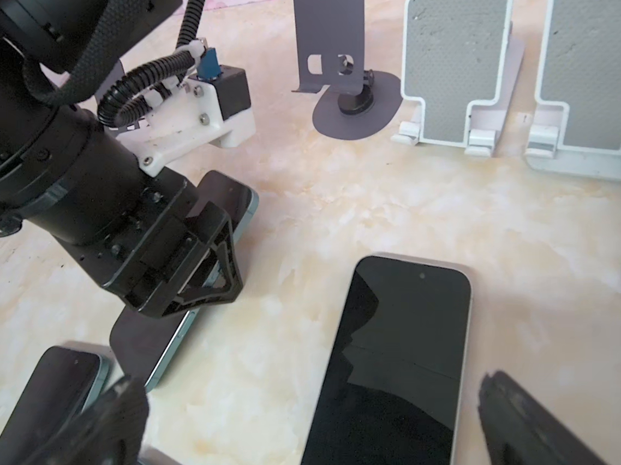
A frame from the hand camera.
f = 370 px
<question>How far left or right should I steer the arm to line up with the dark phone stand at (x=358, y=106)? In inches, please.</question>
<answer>Right: 1.6 in.</answer>
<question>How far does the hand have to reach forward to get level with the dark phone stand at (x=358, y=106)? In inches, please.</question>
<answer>Around 10.2 in.</answer>
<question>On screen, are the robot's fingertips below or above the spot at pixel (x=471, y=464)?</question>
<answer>Above.</answer>
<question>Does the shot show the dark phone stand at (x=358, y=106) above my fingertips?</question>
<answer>Yes.</answer>
